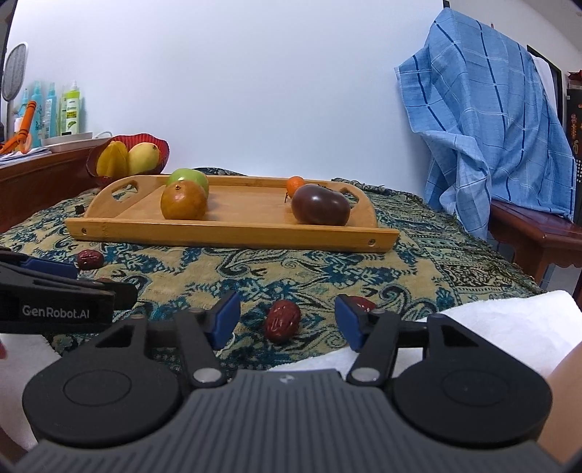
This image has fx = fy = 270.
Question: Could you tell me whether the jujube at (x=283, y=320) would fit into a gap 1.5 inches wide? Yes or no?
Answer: yes

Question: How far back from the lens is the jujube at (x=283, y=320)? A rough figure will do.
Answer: about 17 centimetres

